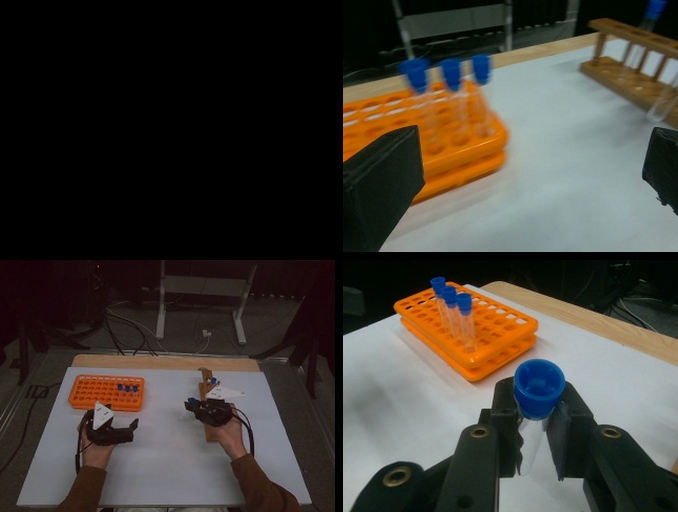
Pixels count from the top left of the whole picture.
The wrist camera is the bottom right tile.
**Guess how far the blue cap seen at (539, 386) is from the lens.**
around 86 mm

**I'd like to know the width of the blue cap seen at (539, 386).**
around 17 mm

